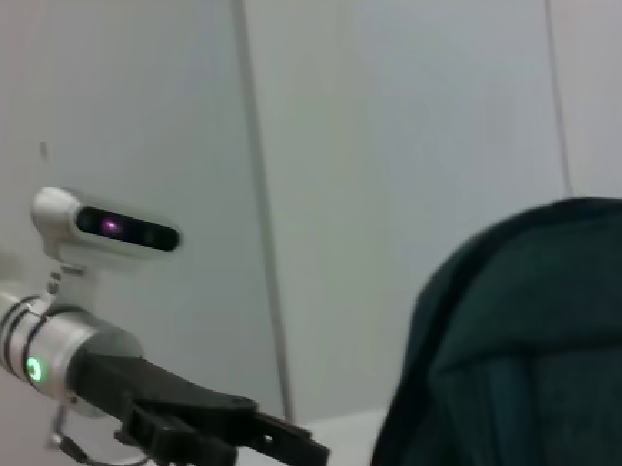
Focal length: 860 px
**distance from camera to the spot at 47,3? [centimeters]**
151.9 cm

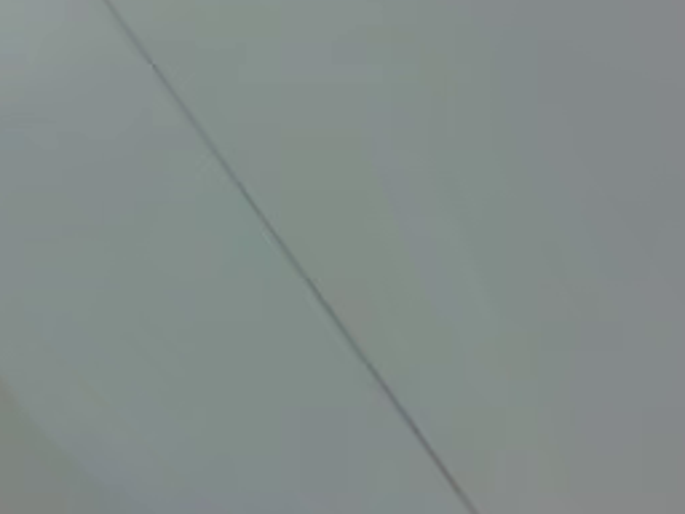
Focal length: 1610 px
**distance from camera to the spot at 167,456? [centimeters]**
91.8 cm

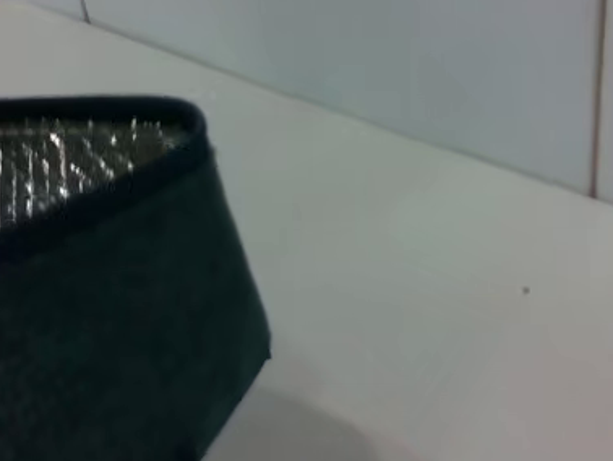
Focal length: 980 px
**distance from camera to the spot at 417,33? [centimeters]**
44.8 cm

